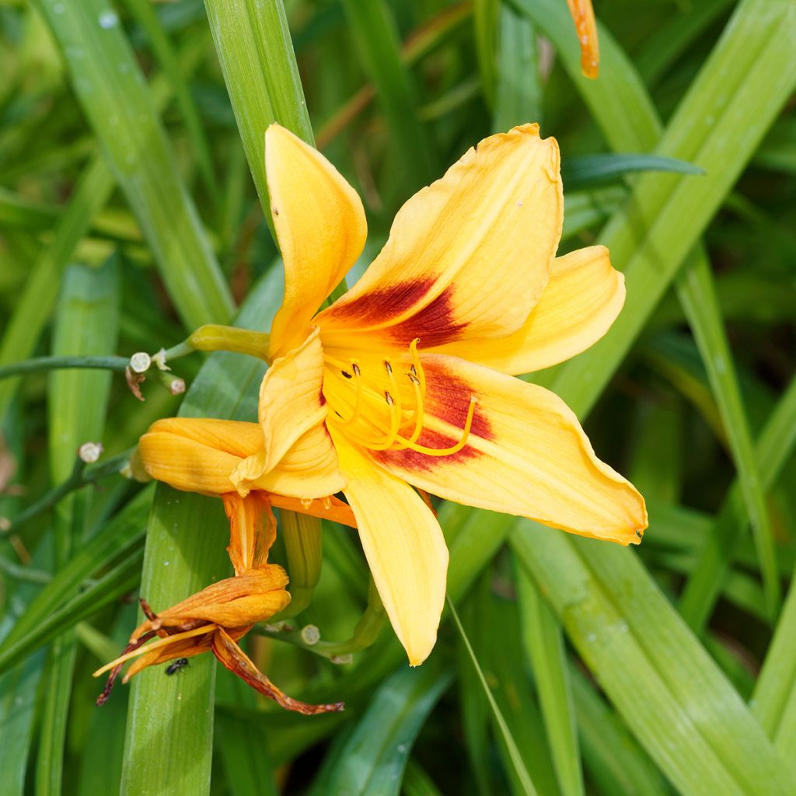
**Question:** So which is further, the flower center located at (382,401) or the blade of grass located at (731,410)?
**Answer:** the blade of grass

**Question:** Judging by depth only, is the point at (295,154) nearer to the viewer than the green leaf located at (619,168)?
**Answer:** yes

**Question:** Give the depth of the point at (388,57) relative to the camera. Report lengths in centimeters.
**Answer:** approximately 37 centimeters

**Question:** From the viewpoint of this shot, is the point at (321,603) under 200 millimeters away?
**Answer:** no

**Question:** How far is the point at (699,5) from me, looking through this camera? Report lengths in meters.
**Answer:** approximately 0.41 meters

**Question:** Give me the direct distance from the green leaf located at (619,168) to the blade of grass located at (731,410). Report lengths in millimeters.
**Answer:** approximately 75 millimeters

